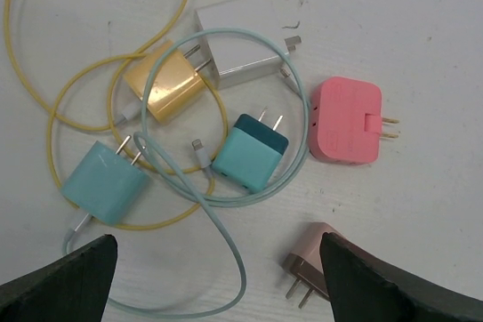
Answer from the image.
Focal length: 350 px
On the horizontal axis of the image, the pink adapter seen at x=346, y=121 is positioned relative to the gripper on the right.
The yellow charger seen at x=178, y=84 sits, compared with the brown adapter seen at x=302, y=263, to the left in the photo.
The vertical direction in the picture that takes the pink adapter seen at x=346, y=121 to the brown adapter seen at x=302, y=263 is down.
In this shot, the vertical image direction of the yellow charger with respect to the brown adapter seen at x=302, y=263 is up.
